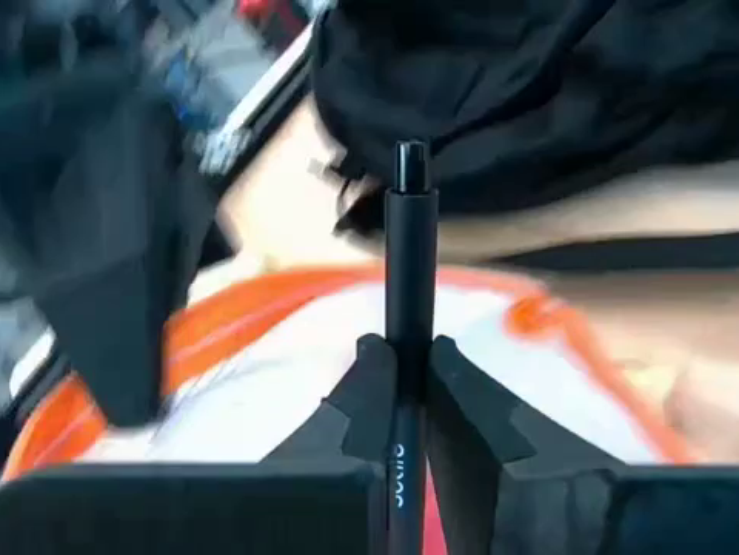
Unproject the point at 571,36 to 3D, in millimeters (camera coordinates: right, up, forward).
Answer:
(106, 126, 261)

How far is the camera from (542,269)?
0.299m

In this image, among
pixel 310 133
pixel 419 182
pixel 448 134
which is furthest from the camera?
pixel 310 133

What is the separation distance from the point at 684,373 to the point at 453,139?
18.7 centimetres

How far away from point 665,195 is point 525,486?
28.5 cm

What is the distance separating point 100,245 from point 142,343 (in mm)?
24

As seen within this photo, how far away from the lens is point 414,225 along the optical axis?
92mm

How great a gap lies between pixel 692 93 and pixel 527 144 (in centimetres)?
8.0

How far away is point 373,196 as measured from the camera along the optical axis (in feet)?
1.316

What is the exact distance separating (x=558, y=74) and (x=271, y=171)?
37.8 centimetres

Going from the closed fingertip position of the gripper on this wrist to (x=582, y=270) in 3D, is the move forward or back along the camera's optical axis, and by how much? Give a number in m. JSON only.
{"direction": "forward", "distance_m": 0.174}

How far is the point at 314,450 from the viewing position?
0.060 m

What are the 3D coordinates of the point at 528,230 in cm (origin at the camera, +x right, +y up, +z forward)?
(10.3, 3.0, 32.3)

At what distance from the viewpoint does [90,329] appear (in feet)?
0.349

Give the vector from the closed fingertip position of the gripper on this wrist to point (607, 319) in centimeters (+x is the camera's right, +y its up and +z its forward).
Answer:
(11.5, -0.3, 15.3)

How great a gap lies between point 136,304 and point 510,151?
0.235 meters

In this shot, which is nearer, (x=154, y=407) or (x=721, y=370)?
(x=154, y=407)

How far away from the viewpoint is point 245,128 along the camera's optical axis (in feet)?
2.175

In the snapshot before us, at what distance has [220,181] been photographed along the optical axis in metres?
0.615

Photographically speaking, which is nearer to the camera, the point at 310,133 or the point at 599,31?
the point at 599,31

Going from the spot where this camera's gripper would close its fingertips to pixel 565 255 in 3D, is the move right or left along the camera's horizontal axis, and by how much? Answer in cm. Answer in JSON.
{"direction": "right", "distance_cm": 10.5}

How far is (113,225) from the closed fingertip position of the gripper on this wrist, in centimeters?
7.5

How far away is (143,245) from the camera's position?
0.368 feet

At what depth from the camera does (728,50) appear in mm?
224

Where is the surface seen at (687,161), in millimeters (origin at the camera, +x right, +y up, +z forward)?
(173, 63, 271)

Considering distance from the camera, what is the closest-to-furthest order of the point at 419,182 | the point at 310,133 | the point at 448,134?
the point at 419,182 < the point at 448,134 < the point at 310,133

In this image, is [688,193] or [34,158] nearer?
[34,158]
